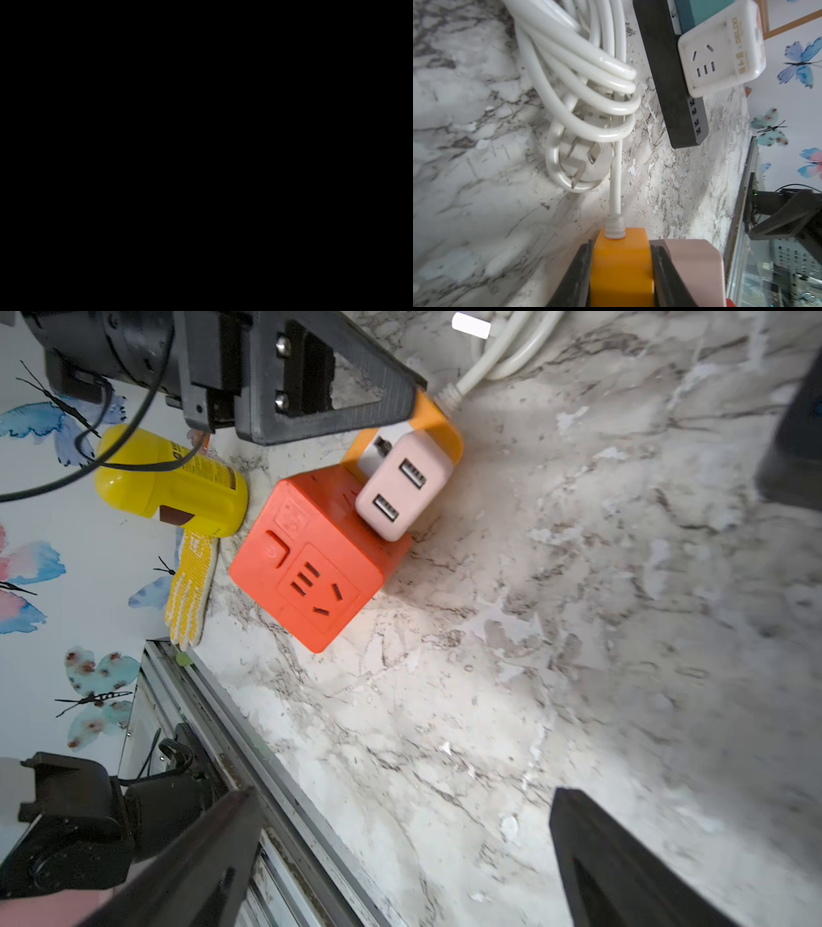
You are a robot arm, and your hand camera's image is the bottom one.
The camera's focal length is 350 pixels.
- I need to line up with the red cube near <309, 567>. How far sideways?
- 4.0 centimetres left to line up with the red cube near <309, 567>.
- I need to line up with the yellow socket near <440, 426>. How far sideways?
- 2.2 centimetres right to line up with the yellow socket near <440, 426>.
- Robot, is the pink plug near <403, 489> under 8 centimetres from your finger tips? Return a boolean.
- False
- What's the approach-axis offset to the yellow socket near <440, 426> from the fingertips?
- I'd say 13.4 centimetres.
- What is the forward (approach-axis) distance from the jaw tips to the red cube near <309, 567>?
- Around 8.8 centimetres to go.
